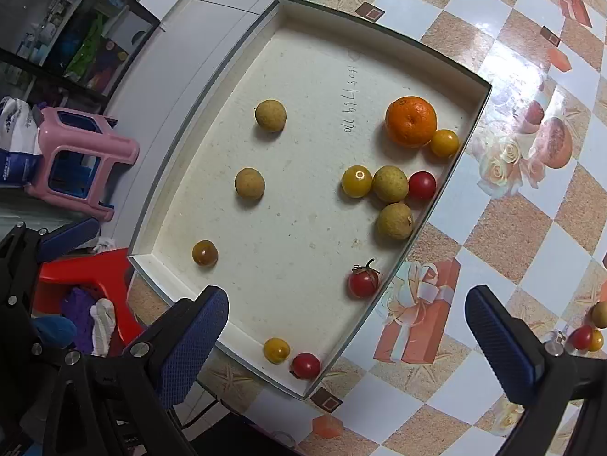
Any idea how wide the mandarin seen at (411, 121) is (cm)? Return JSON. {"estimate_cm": 3.8}
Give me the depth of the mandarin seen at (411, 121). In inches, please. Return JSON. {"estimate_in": 7.4}
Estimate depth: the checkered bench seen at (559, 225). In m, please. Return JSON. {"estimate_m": 0.199}
